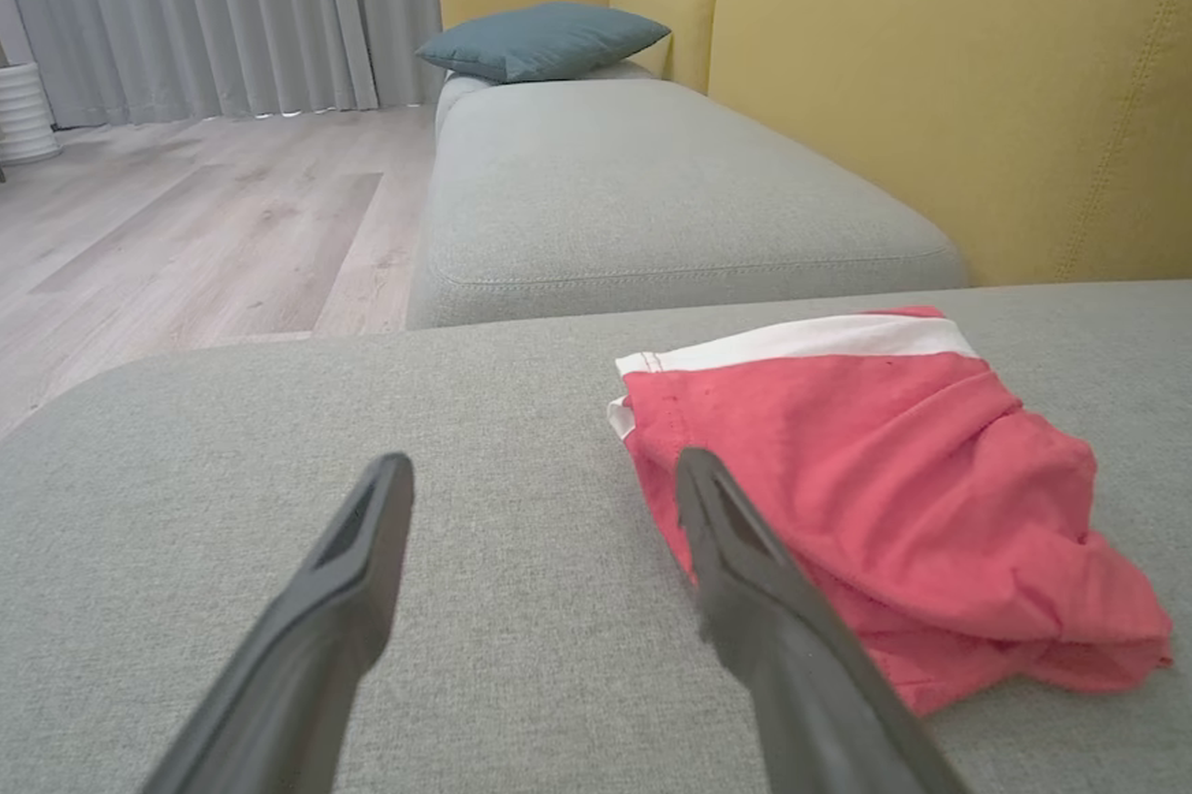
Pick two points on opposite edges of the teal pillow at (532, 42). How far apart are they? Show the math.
Real span ≈ 65.4 cm
Endpoints: (418, 50), (668, 33)
Span in pixels = sqrt((668 - 418)^2 + (50 - 33)^2) = 251 px
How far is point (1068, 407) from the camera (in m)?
0.321
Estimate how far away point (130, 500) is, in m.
0.313
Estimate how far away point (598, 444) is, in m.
0.319
